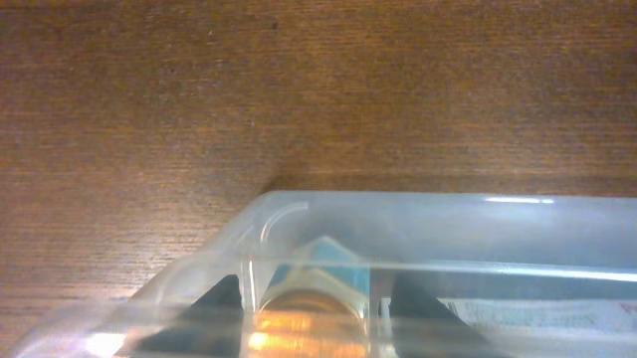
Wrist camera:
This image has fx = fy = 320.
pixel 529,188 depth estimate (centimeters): 14
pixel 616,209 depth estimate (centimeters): 13
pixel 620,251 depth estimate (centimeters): 14
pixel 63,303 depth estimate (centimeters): 19
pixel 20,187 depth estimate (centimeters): 18
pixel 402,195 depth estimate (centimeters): 14
